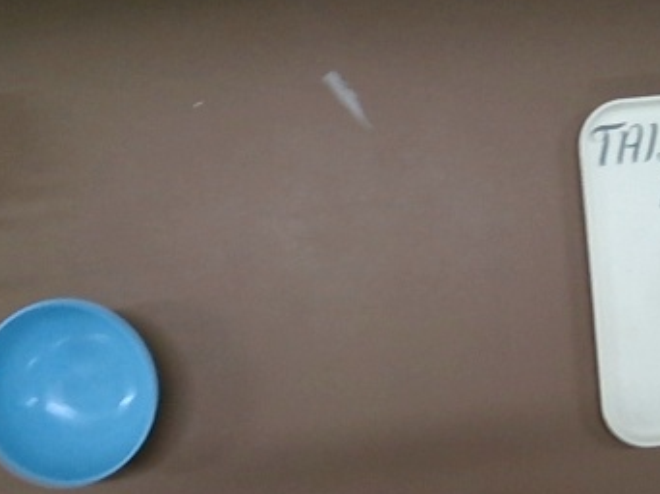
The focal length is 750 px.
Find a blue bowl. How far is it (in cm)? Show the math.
Location: (64, 392)
Edges: (64, 300), (64, 487)
Apparent span = 487 - 300 = 187 px
Actual span ~ 13.7 cm
Depth = focal length * actual span / apparent span = 750 * 13.7 / 187 = 54.9 cm
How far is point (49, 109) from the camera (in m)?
0.581
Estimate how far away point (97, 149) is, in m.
0.581
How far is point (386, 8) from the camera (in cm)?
57.3
